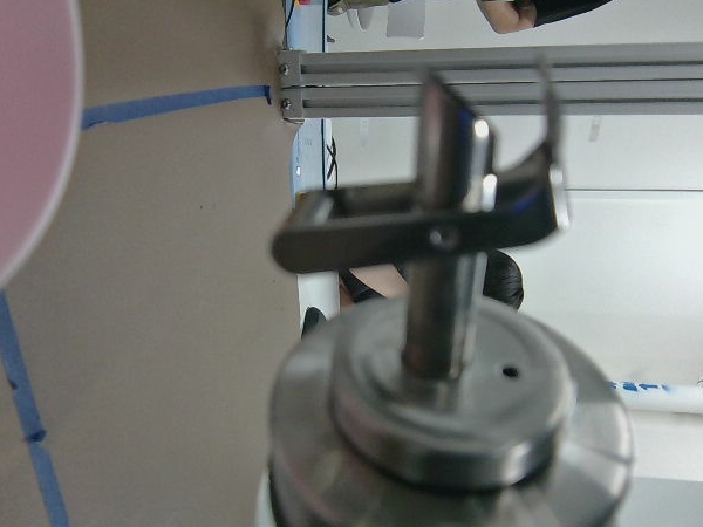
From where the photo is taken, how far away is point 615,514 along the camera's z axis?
0.112 meters

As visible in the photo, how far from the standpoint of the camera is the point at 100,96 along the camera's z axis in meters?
0.275

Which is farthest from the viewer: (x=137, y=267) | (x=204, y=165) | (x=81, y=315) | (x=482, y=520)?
(x=204, y=165)

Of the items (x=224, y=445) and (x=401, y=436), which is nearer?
(x=401, y=436)

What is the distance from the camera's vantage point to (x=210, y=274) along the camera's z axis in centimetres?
40.9

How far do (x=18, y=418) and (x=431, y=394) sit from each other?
0.630 ft

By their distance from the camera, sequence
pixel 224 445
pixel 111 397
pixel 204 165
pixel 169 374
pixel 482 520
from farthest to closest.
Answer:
pixel 224 445 → pixel 204 165 → pixel 169 374 → pixel 111 397 → pixel 482 520

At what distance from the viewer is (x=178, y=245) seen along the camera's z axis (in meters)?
0.359

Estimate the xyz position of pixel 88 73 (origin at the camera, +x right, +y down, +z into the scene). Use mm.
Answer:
(-128, -93, 266)

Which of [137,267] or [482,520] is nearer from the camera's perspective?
[482,520]

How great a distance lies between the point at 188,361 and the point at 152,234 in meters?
0.098

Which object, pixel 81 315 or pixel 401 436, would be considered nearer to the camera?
pixel 401 436

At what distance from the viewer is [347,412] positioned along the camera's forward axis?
0.127 metres

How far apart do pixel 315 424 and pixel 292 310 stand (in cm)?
49.3

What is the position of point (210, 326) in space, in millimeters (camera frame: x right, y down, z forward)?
(-107, 47, 411)

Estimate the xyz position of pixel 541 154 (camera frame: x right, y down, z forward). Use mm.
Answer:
(45, -26, 127)

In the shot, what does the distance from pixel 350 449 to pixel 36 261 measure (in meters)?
0.181

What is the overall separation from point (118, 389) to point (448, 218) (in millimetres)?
250

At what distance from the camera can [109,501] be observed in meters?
0.293

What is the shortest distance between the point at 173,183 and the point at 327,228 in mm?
256

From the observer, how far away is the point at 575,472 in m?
0.116

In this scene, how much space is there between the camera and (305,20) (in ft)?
2.957

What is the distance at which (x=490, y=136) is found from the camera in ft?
0.368
